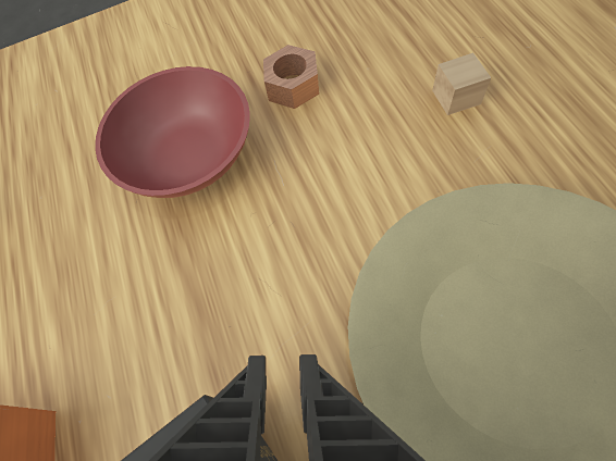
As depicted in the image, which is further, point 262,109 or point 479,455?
point 262,109

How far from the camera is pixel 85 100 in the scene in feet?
0.96

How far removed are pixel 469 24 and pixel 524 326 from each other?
19.7 cm

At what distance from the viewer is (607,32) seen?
0.28 metres

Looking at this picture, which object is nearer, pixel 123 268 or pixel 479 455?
pixel 479 455

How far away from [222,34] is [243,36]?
1.6 centimetres

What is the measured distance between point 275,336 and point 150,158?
135 mm

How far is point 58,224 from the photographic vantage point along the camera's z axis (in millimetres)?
250

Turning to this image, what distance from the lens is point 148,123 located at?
26.5 cm

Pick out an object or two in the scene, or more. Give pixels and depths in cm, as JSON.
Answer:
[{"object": "bowl", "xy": [173, 132], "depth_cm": 26.8}, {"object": "plate", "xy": [526, 351], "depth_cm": 19.5}, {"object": "nut", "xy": [286, 67], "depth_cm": 27.9}]

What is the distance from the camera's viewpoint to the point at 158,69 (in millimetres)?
300

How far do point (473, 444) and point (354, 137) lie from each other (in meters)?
0.17

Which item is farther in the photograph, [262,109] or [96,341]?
[262,109]

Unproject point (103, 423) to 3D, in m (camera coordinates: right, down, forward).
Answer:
(-0.097, 0.091, 0.199)

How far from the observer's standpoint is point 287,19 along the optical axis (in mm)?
309

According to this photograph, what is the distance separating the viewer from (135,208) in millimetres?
251

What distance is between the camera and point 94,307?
225 mm

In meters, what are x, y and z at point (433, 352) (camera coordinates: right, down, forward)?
(0.056, 0.055, 0.198)
